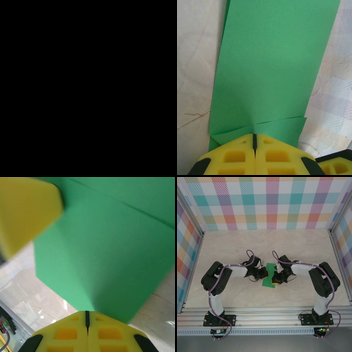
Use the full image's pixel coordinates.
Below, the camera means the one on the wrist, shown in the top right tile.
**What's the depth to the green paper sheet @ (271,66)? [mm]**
Close to 90mm.

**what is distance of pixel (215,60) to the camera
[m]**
The camera is 0.062m from pixel (215,60).

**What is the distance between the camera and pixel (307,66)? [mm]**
123mm from the camera.

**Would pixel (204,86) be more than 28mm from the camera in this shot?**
Yes.

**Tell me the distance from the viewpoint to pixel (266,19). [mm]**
About 77mm from the camera.

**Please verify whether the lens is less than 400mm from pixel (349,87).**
Yes.

